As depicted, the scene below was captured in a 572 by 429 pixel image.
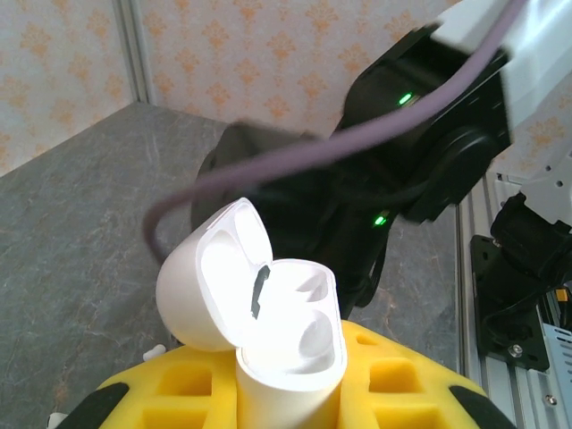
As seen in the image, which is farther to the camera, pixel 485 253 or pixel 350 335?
pixel 485 253

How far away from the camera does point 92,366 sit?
1.130 ft

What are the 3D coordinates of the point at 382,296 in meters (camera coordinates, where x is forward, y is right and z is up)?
(0.436, 0.126, -0.101)

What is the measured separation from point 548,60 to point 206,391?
0.205 m

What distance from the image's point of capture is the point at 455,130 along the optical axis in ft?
0.550

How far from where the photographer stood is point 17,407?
31.3 cm

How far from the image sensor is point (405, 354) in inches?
2.78

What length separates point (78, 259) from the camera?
44.5 centimetres

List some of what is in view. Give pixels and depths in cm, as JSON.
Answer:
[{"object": "open white charging case", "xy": [295, 313], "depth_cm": 7.5}]

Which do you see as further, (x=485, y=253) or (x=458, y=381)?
(x=485, y=253)

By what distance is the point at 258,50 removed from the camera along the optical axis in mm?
691

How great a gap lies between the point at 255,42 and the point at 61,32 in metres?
0.348

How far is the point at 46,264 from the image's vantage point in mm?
435

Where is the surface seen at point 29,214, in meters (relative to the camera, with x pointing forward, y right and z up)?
(0.499, -0.361, 0.001)

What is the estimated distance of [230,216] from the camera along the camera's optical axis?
0.086m

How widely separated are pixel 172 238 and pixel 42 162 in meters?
0.310

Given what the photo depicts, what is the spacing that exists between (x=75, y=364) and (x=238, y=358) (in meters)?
0.366

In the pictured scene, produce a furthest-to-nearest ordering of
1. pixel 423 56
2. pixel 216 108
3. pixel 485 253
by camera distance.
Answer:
pixel 216 108 → pixel 485 253 → pixel 423 56
